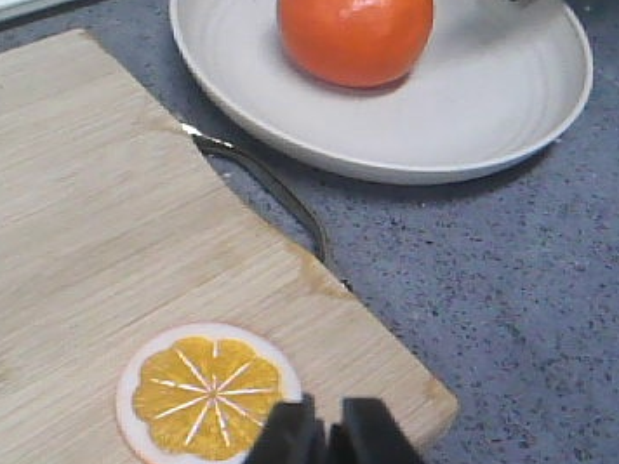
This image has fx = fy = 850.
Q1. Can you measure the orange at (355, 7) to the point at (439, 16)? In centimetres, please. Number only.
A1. 10.3

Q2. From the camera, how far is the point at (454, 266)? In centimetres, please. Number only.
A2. 34.5

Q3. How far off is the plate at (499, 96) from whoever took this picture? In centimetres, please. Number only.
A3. 41.9

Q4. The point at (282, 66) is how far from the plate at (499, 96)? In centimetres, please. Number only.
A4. 10.7

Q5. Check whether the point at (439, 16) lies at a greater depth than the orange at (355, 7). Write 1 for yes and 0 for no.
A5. 1

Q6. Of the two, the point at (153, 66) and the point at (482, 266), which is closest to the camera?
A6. point at (482, 266)

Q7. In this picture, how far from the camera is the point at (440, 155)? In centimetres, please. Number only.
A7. 38.3

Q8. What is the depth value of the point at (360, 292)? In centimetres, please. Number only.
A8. 33.0

